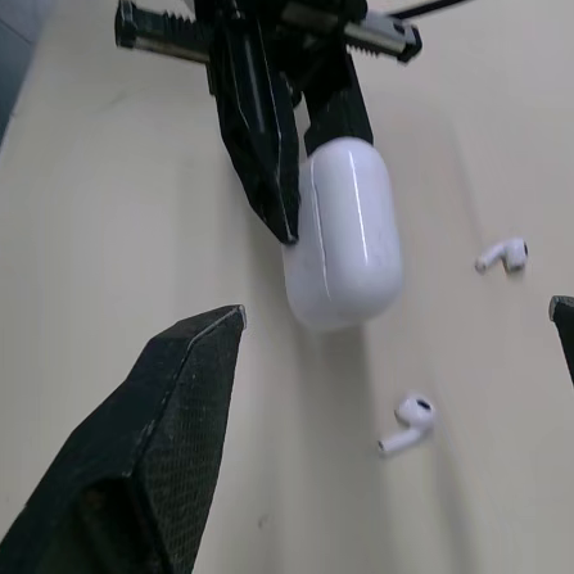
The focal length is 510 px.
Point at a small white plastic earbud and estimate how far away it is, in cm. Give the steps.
Location: (416, 412)
Edge pixels: (395, 452), (425, 398)
Size in the image = sqrt((425 - 395)^2 + (452 - 398)^2) = 62 px
Physical size: about 2.8 cm
Depth = focal length * physical size / size in the image = 510 * 2.8 / 62 = 23.0 cm
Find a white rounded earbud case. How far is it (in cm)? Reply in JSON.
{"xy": [342, 269], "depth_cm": 13.5}
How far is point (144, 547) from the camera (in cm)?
6.0
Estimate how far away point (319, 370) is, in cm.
22.9
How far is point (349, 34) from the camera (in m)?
0.18
